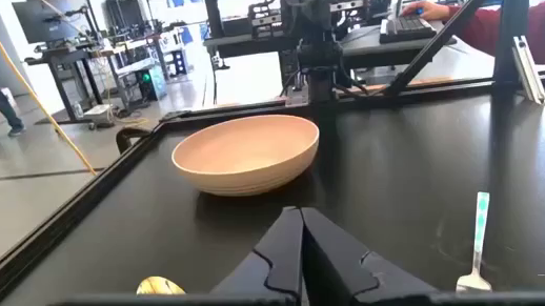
[request] How far away does pixel (250, 81) sit from the point where this was shot? (in feet) Roughly is fine.
[reply] 4
[request] depth check: pixel (26, 116) vs pixel (369, 163), which is farther
[reply] pixel (26, 116)
[request] I want the one farther from the camera, pixel (184, 32) or pixel (97, 137).
[reply] pixel (184, 32)
[request] I need the actual distance from pixel (97, 137) to pixel (26, 116), not the on-screen one. (in feet) Roughly is fine.
[reply] 7
[request] Which is the more distant of pixel (258, 82) and pixel (96, 28)?
[reply] pixel (96, 28)
[request] How far from pixel (258, 82) is pixel (184, 32)? (in feet) Roughly is fine.
[reply] 15
[request] Any idea how far pixel (96, 28) is from pixel (369, 163)? (in feet) Roughly is fine.
[reply] 17
